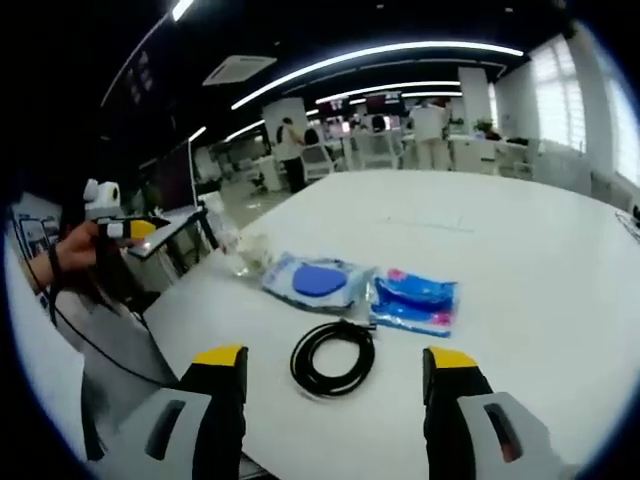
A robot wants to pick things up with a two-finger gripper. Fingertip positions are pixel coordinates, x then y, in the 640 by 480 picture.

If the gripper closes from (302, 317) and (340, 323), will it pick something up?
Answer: No

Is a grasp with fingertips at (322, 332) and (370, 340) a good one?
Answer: No

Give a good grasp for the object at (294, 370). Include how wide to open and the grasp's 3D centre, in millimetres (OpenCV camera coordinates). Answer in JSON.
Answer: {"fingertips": [[285, 357], [328, 364]], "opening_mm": 66, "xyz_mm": [-31, 154, 259]}

